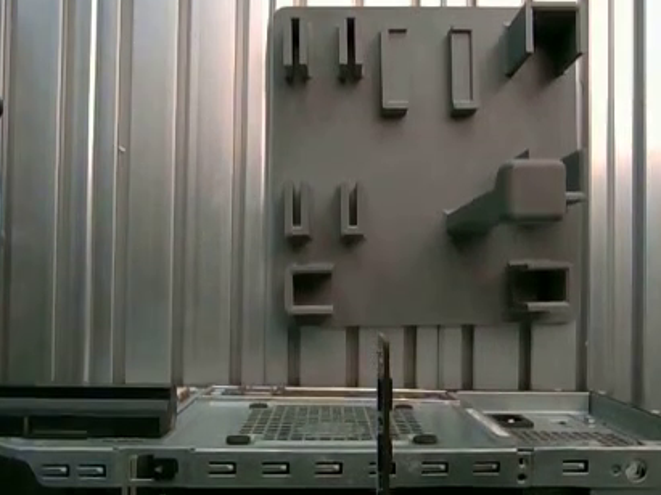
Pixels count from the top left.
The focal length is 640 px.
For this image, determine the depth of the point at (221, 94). 44.2 cm
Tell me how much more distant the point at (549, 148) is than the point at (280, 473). 17.9 cm
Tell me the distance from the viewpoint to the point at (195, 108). 44.1 cm
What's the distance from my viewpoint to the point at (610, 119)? 44.4 cm
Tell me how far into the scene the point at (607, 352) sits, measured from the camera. 43.1 cm
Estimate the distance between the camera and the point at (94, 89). 44.2 cm
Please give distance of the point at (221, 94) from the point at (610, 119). 26.9 cm
